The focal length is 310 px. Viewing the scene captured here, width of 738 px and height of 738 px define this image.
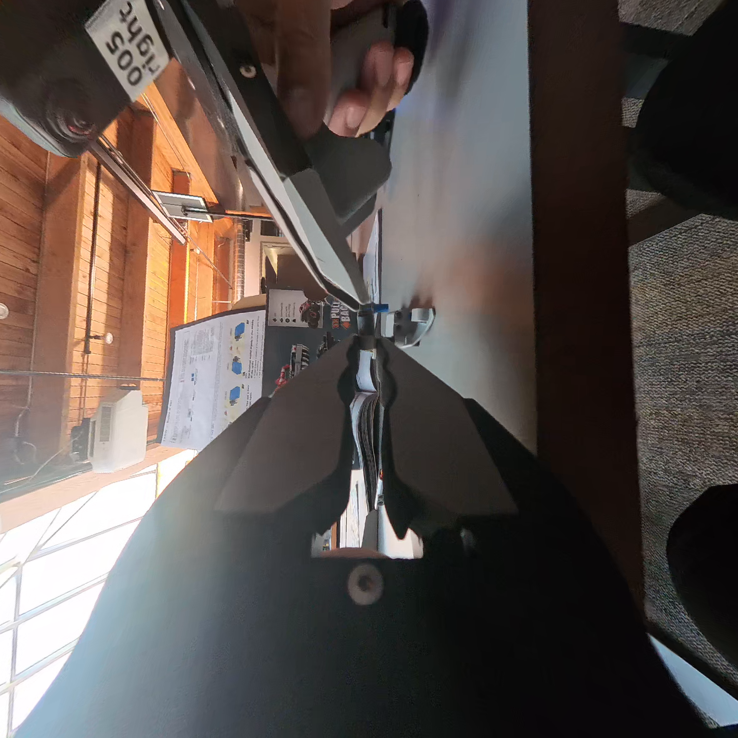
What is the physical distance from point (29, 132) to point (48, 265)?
4191mm

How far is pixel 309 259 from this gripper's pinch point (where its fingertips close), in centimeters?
6.1

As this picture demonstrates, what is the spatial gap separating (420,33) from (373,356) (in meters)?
0.187

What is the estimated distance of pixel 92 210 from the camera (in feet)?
11.781

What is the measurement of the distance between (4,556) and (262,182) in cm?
557.1

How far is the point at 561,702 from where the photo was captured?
3.9 cm

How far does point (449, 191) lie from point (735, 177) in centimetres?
21.8

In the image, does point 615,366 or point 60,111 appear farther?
point 60,111

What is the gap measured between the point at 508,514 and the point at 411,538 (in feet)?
0.523

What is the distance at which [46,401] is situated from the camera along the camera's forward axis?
2.875 meters

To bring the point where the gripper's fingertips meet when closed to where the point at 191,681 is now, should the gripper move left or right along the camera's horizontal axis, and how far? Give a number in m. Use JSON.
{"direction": "left", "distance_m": 0.023}

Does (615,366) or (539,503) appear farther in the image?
(615,366)

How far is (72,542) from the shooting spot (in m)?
4.222

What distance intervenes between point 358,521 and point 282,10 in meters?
0.499

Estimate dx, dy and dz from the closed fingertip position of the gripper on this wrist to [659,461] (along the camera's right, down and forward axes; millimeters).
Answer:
(705, 240, 600)

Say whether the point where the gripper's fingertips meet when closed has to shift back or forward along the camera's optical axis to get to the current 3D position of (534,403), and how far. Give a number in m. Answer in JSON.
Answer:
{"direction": "back", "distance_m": 0.065}

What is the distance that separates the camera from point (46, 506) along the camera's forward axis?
94.39 inches

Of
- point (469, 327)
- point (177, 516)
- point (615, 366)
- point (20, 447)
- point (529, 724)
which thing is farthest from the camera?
point (20, 447)

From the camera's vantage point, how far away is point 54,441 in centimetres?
285.2

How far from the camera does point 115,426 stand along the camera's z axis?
2751 millimetres

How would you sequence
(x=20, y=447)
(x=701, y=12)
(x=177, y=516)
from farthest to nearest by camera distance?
(x=20, y=447)
(x=701, y=12)
(x=177, y=516)

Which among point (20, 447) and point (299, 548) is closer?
point (299, 548)

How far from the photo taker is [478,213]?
0.122 metres

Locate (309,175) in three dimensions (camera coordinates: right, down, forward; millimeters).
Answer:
(-26, -83, 133)

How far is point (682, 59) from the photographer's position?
217 millimetres

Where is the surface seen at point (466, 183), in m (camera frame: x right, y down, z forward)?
(0.042, -0.079, 0.132)

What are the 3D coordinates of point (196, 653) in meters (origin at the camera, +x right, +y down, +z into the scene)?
(-0.024, 0.039, 0.043)
